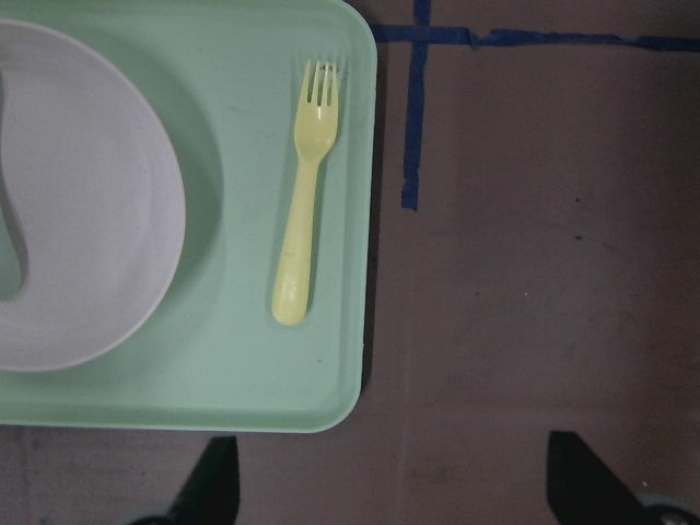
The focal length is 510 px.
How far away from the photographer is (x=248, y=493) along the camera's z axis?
347mm

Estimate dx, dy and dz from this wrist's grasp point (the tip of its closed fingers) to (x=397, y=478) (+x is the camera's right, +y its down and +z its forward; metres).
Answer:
(0.019, 0.089, 0.188)

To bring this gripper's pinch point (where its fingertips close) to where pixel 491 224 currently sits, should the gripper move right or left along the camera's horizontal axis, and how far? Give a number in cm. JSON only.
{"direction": "right", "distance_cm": 7.5}

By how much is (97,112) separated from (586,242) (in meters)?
0.307

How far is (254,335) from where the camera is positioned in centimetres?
32.6

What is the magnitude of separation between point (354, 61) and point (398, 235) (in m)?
0.107

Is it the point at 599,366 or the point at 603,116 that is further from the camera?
the point at 599,366

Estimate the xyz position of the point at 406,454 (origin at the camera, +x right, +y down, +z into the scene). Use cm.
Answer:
(3.7, 12.9, 34.5)

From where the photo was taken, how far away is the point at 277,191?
0.311 meters

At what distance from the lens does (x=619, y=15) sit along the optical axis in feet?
0.980

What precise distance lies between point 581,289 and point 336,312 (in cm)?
15.8

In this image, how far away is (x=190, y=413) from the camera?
0.334 meters

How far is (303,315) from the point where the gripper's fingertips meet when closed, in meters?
0.170

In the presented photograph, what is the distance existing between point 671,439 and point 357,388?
0.222 m

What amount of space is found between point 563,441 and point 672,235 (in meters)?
0.246

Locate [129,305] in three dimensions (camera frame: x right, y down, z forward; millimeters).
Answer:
(-138, 26, 317)

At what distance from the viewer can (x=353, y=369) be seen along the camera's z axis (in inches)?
12.98

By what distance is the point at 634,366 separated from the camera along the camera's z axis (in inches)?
13.30

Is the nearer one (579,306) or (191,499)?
(191,499)

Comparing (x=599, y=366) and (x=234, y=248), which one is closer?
(x=234, y=248)

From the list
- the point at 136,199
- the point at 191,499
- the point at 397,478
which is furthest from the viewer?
the point at 397,478

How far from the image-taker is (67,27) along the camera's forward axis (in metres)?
0.290

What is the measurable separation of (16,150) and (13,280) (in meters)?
0.080

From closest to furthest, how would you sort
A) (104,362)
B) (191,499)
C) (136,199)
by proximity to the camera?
(191,499) < (136,199) < (104,362)

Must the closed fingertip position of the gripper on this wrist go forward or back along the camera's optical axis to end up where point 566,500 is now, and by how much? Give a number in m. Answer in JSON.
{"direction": "back", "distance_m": 0.027}

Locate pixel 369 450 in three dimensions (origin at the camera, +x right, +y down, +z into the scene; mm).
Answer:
(12, 126, 344)

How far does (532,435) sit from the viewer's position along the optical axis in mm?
345
